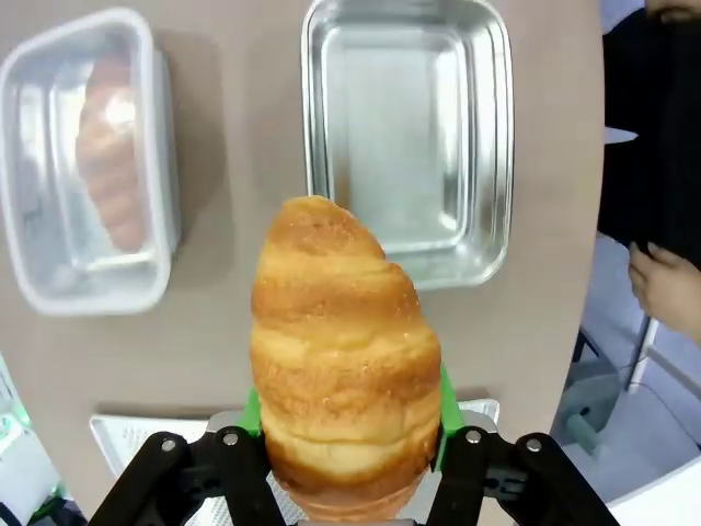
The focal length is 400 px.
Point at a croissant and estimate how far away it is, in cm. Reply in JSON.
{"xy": [346, 350], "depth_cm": 9.5}
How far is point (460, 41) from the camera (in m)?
0.243
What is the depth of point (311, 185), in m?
0.224
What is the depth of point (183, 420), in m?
0.333
